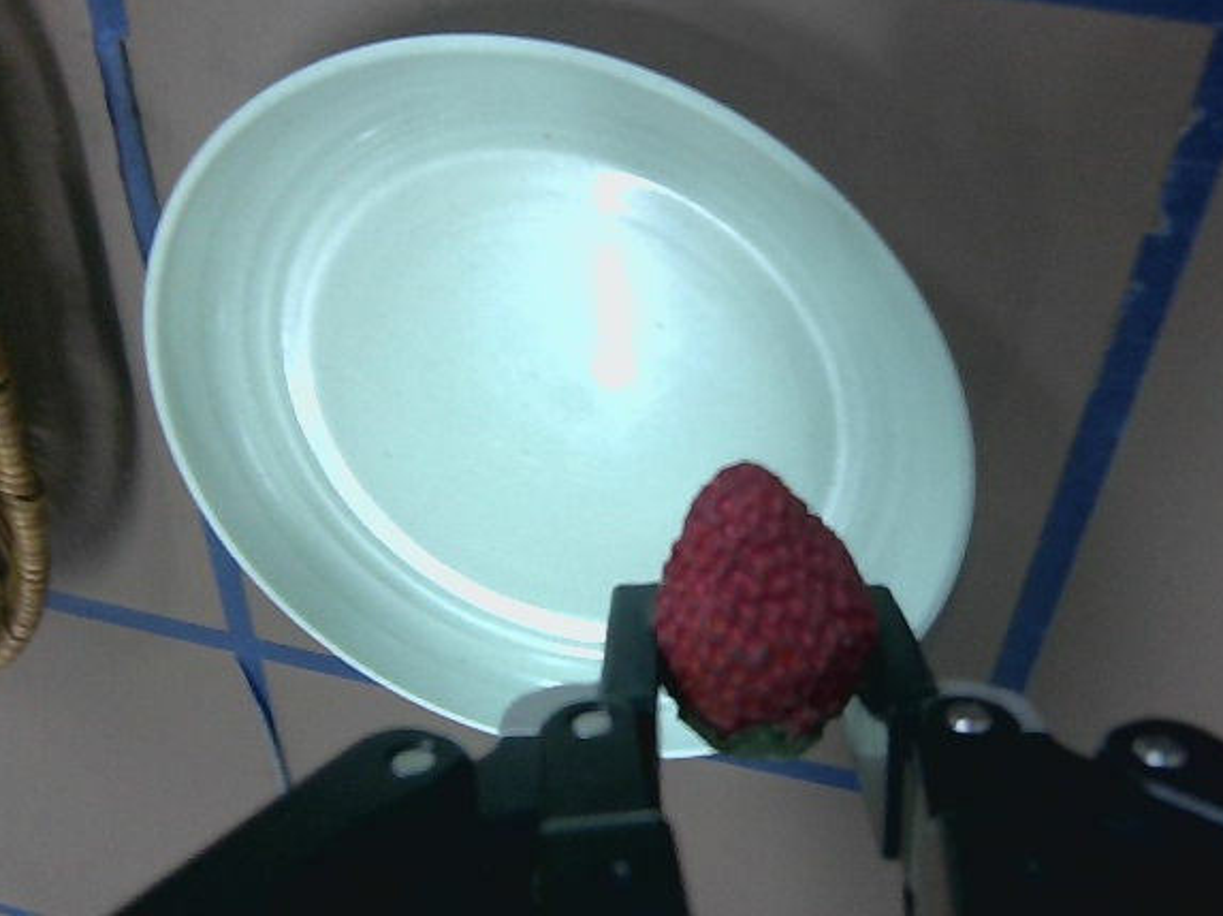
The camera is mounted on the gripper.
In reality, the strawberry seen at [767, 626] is 3.2 centimeters wide.
